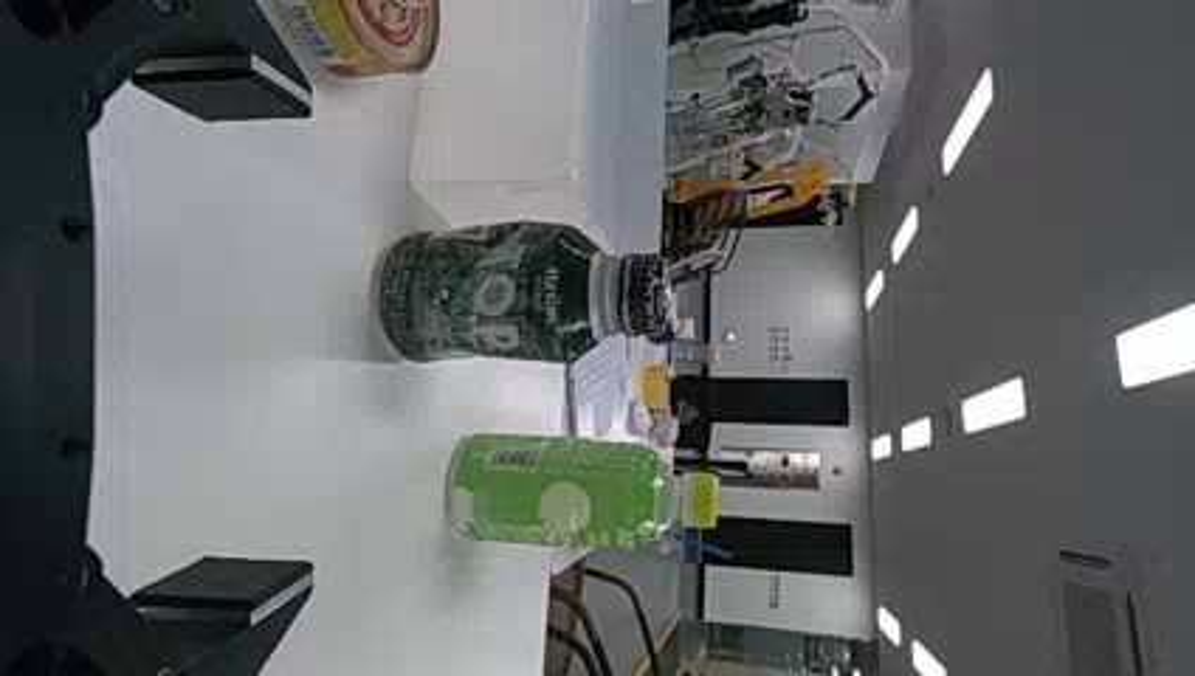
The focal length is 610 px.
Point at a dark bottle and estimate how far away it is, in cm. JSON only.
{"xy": [508, 288], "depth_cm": 26.9}
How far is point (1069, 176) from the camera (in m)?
3.615
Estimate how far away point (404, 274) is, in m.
0.287
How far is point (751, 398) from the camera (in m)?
9.252
